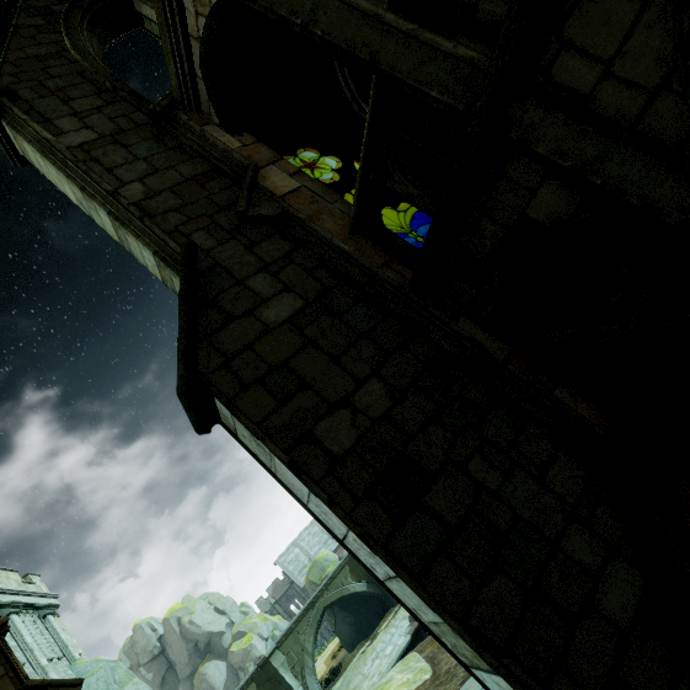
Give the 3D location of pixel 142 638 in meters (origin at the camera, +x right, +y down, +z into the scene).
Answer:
(-28.19, 41.02, 53.85)

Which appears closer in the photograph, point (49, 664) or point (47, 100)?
point (47, 100)

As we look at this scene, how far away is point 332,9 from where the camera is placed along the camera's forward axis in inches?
158

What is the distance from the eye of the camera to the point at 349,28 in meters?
4.01

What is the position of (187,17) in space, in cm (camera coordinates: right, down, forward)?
(-230, -478, 607)

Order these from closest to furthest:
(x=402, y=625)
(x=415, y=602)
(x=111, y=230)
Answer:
1. (x=415, y=602)
2. (x=111, y=230)
3. (x=402, y=625)

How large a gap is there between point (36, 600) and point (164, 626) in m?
44.1

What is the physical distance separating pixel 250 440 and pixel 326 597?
97.4ft

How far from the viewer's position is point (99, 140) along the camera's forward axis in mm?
6556

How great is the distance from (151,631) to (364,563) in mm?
68993

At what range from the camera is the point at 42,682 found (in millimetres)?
7083

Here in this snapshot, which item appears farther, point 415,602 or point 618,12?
point 415,602

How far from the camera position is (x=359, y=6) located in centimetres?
379

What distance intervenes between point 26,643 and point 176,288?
20093 millimetres

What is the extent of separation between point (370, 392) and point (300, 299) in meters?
1.58

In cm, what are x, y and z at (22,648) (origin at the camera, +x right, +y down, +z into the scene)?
(-1319, 1249, 1599)

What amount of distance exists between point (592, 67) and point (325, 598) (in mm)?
33034

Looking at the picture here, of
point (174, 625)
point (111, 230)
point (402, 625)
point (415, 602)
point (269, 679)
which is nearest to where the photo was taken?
point (415, 602)

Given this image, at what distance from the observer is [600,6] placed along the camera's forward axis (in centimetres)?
272

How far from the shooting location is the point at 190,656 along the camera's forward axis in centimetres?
5073

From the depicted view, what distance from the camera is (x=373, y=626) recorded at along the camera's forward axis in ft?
93.0

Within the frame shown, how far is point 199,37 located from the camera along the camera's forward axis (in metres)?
6.13

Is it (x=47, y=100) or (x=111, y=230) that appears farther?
(x=47, y=100)
